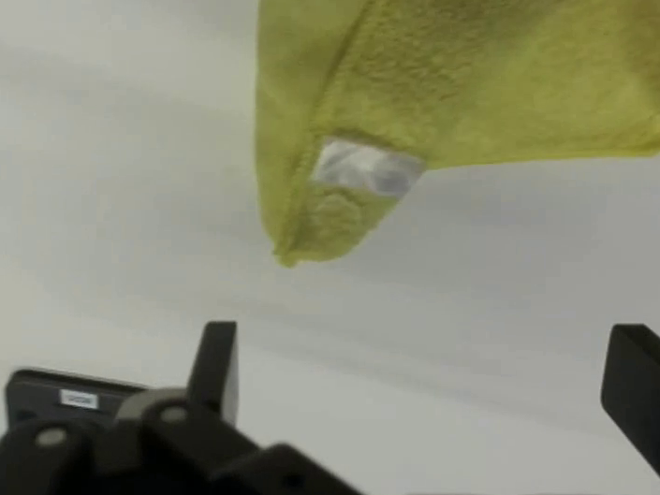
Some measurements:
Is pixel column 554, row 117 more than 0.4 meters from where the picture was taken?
no
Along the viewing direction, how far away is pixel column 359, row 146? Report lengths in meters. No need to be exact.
0.25 meters
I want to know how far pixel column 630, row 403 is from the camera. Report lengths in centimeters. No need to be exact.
15 centimeters
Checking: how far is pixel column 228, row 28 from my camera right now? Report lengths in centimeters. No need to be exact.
25 centimeters
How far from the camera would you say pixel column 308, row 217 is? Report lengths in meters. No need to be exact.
0.26 meters
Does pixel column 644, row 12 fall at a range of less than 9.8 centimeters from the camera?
no
